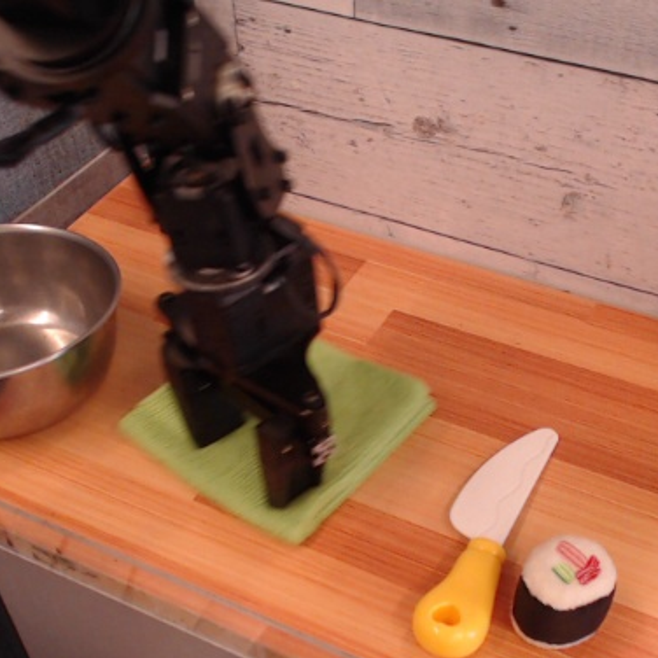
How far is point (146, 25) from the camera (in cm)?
26.0
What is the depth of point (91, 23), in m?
0.247
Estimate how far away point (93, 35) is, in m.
0.255
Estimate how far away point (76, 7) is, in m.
0.239
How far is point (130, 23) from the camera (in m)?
0.260
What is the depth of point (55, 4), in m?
0.240
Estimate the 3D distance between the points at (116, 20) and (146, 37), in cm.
0.9
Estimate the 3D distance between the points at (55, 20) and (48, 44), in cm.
1.5
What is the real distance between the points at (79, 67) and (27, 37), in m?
0.016
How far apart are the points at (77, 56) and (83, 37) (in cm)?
0.6
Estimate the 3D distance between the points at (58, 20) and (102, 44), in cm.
1.3
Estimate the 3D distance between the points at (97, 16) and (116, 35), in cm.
1.1
